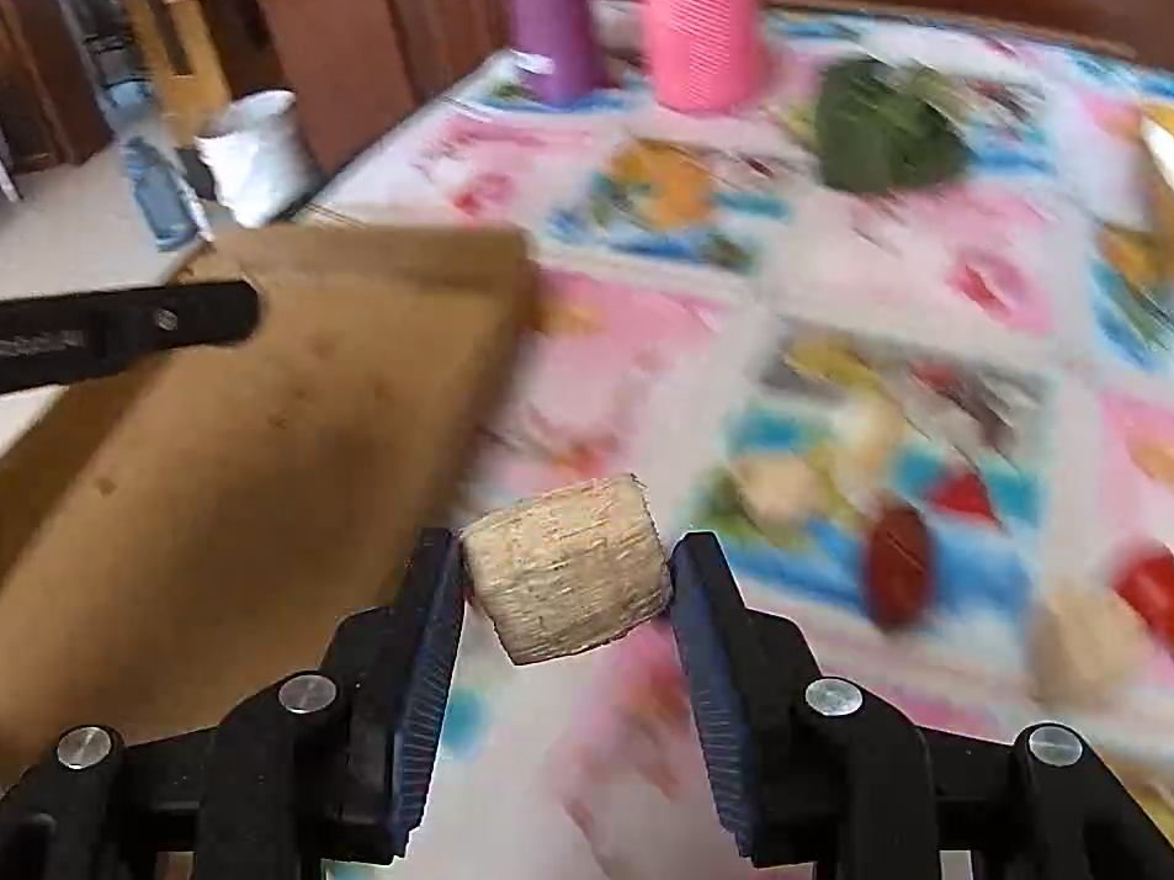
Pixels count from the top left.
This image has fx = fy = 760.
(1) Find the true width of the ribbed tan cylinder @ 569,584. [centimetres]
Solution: 3.2 cm
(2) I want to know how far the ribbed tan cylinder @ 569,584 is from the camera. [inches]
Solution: 4.4 in
